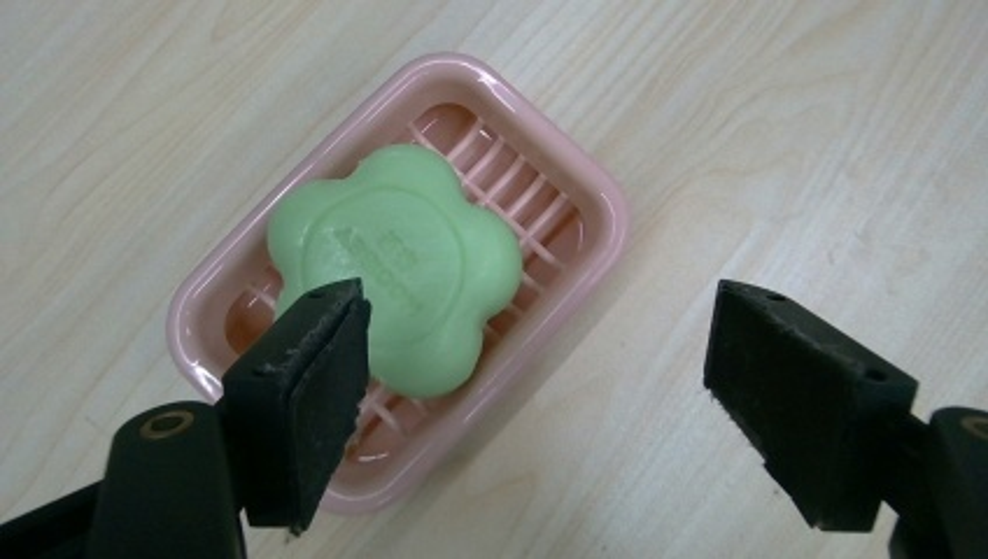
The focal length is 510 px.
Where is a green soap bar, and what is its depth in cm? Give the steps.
Location: (385, 227)
Edge pixels: (294, 191), (485, 320)
Span in pixels = √((485 - 294)² + (320 - 191)²) = 230 px
Actual span ≈ 5.7 cm
Distance from the camera = focal length × actual span / span in pixels = 510 × 5.7 / 230 = 12.6 cm
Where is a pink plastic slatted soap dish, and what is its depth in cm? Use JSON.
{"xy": [448, 108], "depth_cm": 16.0}
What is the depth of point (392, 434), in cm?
14.7
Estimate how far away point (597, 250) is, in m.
0.142
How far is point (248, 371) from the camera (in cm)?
6.6
